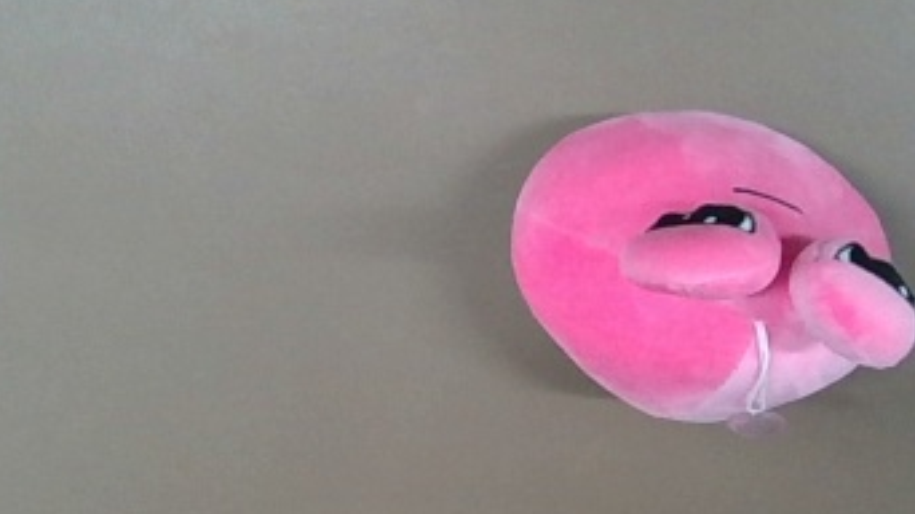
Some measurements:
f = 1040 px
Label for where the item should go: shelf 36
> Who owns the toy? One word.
Unknown
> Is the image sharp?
No, the image looks somewhat soft and grainy.
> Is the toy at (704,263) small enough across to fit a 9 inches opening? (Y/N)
Y
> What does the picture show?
A pink plush toy with black-and-white eye details and a small suction cup on a loop lies on a plain grey-brown surface.
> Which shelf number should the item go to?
The item should go to shelf 36.
